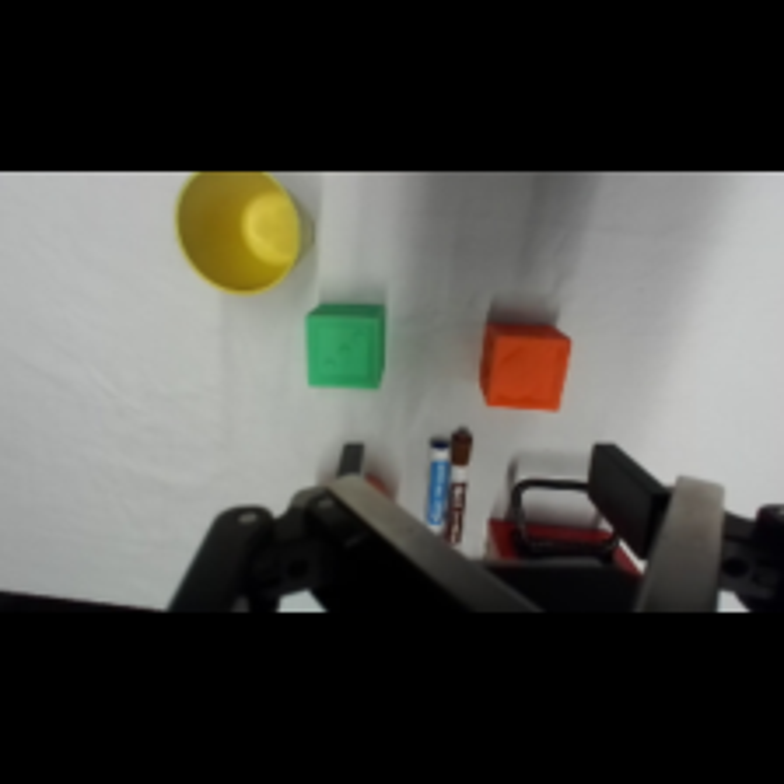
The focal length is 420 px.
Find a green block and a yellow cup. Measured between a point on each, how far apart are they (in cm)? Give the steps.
Green block: at (348, 344), depth ≈ 31.7 cm
Yellow cup: at (243, 232), depth ≈ 33.8 cm
Difference in the image plane ≈ 12.6 cm
Depth difference = 33.8 - 31.7 = 2.1 cm
Total distance = √(difference in the image plane² + depth difference²) = √(12.6² + 2.1²) = 12.8 cm
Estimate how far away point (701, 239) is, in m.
0.33
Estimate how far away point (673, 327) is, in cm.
34.8
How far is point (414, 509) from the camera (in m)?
0.42
